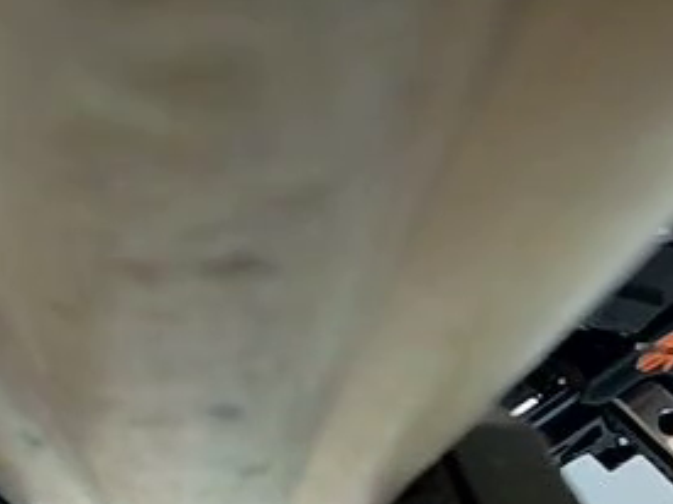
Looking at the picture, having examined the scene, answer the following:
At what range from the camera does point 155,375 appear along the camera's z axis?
0.179 feet

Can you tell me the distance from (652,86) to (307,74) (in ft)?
0.067

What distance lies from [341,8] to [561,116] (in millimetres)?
16

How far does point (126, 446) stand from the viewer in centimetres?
6.0

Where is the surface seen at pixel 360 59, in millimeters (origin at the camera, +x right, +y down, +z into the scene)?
(1, -10, 43)

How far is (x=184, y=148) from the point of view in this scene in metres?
0.044

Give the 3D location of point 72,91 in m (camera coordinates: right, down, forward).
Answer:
(-0.015, -0.009, 0.040)

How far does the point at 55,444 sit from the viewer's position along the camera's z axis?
0.195 feet

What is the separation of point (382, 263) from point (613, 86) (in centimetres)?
1.7

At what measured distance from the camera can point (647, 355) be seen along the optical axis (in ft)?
0.634

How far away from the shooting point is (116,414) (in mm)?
57

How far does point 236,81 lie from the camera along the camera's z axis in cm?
4.2

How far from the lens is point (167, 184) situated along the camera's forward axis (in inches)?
1.78

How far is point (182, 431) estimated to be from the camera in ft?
0.194

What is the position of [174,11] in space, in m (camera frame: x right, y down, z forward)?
(-0.008, -0.012, 0.039)
